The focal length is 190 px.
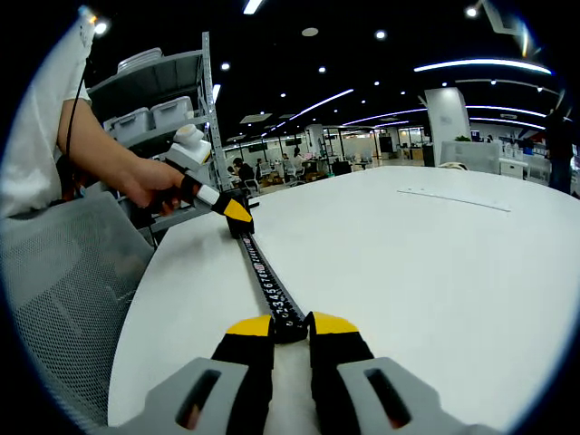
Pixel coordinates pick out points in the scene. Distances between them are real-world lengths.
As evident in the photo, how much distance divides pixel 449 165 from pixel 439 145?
177.86 inches

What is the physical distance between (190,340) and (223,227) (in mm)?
324

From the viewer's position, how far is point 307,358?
10.0 centimetres

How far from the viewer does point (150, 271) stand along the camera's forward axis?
25.8 centimetres

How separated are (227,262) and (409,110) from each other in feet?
22.539

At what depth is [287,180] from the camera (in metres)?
5.650

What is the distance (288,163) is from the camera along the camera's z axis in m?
5.638

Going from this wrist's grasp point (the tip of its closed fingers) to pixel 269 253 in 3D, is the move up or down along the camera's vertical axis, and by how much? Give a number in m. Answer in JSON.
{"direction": "up", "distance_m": 0.023}

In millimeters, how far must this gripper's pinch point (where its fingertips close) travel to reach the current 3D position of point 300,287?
49

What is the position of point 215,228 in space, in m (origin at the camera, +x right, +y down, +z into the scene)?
(-0.184, 0.011, 0.427)

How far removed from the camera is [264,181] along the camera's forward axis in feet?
18.870

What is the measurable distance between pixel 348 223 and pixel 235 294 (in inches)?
8.06

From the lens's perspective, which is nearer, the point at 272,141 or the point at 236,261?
the point at 236,261

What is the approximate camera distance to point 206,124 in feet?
3.423

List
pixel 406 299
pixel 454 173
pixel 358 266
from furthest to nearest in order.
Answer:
pixel 454 173 > pixel 358 266 > pixel 406 299

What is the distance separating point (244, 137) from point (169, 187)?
6044mm

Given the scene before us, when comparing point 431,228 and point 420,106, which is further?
point 420,106

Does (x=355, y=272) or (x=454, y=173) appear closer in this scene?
(x=355, y=272)

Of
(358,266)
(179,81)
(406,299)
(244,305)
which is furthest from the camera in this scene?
(179,81)

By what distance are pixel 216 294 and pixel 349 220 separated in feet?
0.759

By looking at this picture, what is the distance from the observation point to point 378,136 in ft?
17.384

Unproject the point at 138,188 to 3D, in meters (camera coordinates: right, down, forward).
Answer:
(-0.241, -0.057, 0.222)

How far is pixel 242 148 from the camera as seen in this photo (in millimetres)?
5554

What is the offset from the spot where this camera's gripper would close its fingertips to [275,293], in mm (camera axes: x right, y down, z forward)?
(-19, -7, 21)

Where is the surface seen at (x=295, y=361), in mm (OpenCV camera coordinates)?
(2, 87, 99)

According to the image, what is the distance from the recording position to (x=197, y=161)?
285 mm

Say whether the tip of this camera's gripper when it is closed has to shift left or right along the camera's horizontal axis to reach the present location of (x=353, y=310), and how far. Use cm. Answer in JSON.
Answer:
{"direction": "right", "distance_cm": 4.3}
